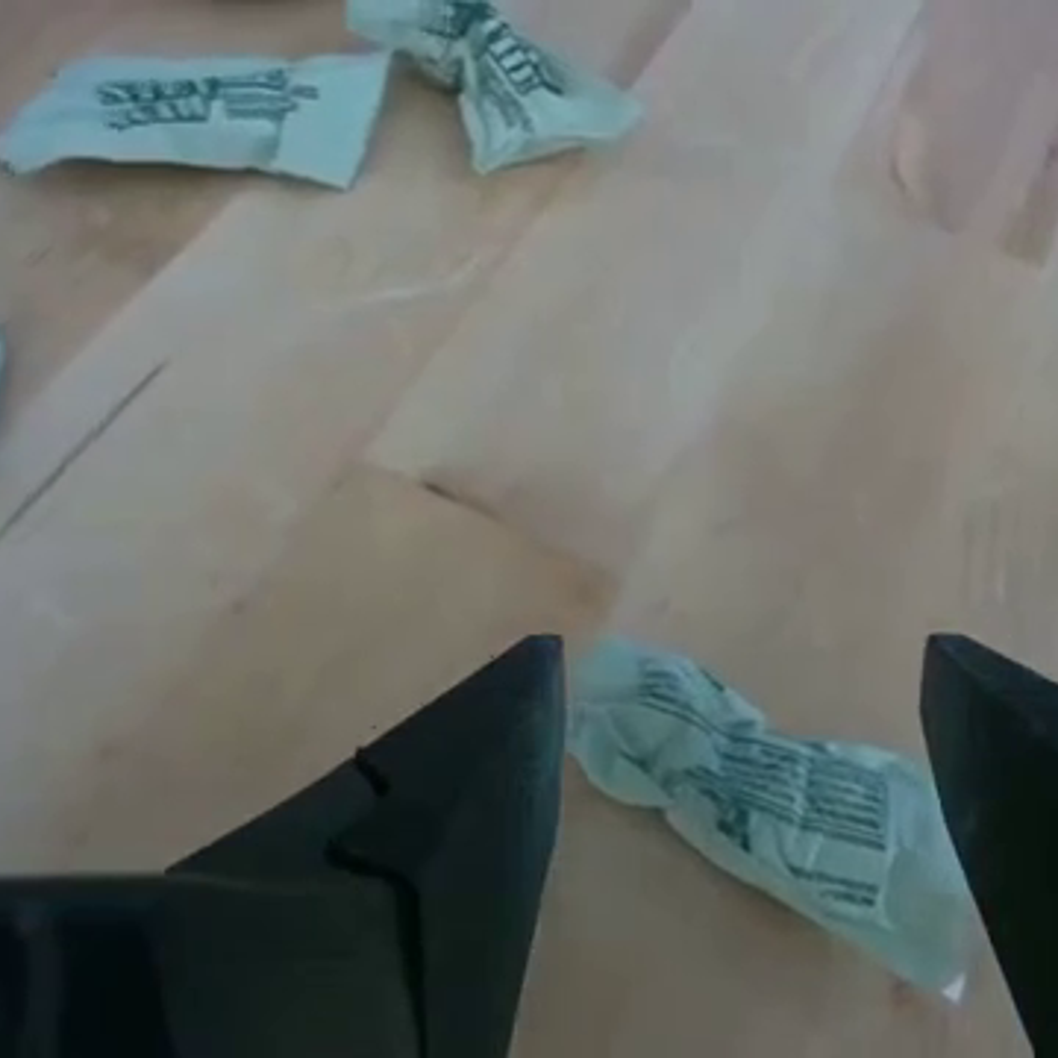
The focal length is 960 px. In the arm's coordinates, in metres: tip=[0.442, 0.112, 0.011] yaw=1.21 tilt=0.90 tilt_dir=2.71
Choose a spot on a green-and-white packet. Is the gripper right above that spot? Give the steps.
Green-and-white packet: at (809, 812)
Spot straight below the gripper: (749, 722)
Gap right in the image ~ 0.007 m
Gap up in the image ~ -0.010 m
Image right, in the arm's axes = (cos(yaw), sin(yaw)) = (cos(1.21), sin(1.21)) = (0.353, 0.936)
Image up, in the arm's axes = (-sin(yaw), cos(yaw)) = (-0.936, 0.353)
Move = gap right * image right + gap up * image up = 0.007 * (0.353, 0.936) + (-0.010) * (-0.936, 0.353) = (0.012, 0.003) m
Target = tip + move = (0.442, 0.112) + (0.012, 0.003) = (0.454, 0.115) m
Length of the move = sqrt(0.012**2 + 0.003**2) = 0.012 m
Lined up (within 0.02 m)? 0.012 < 0.02, so yes
